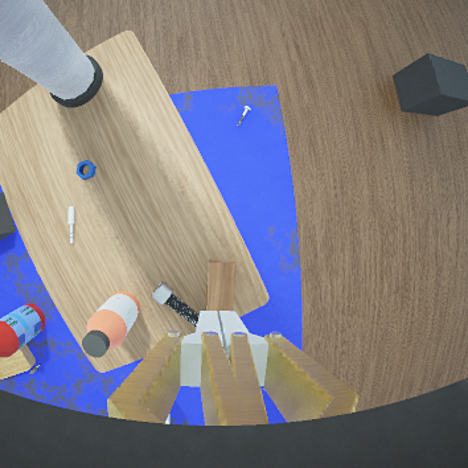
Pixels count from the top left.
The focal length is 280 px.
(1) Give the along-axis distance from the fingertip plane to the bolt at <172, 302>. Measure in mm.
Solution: To be level with the bolt at <172, 302>, the gripper must still advance 229 mm.
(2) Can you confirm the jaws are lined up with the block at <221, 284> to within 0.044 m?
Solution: yes
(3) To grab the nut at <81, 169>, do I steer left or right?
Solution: The nut at <81, 169> is positioned to the gripper's left.
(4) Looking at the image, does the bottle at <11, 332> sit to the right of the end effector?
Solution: no
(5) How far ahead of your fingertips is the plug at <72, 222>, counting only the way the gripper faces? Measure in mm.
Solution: Looking down the gripper's axis, the fingertips are behind the plug at <72, 222> by 229 mm.
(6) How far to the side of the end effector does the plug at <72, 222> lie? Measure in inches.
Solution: To line the gripper up with the plug at <72, 222>, it needs to move 8.0 in left.
